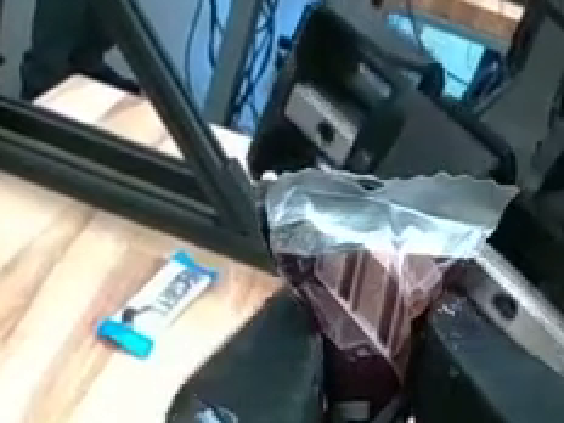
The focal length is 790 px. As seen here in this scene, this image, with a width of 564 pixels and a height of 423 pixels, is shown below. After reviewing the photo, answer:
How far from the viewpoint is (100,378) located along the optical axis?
1.402ft

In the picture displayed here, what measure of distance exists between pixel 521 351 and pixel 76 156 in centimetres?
53.4

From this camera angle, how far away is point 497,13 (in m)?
1.41

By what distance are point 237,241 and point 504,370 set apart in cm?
47.0

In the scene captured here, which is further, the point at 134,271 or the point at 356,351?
the point at 134,271

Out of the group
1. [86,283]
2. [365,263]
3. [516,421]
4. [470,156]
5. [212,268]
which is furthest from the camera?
[212,268]

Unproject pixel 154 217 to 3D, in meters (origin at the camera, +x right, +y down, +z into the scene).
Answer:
(-0.089, 0.004, 0.556)

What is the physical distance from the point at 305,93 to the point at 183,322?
31.3 centimetres

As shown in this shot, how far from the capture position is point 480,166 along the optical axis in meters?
0.15

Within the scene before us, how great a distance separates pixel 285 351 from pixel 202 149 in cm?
44.5

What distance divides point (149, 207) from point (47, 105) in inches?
6.63

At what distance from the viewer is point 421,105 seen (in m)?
0.16

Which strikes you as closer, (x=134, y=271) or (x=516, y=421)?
(x=516, y=421)

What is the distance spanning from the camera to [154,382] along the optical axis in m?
0.44

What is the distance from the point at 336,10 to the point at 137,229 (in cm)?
39.5

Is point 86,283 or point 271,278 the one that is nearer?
point 86,283

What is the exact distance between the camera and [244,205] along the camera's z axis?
539 mm

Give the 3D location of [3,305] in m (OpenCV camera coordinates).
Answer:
(-0.158, 0.053, 0.455)

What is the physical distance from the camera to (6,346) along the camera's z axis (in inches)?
16.86

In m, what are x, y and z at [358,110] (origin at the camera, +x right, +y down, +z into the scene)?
(0.018, -0.024, 0.185)

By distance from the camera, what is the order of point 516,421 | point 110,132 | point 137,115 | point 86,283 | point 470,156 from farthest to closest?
point 137,115
point 110,132
point 86,283
point 470,156
point 516,421

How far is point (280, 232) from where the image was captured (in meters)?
0.09

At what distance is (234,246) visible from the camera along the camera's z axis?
1.800 ft
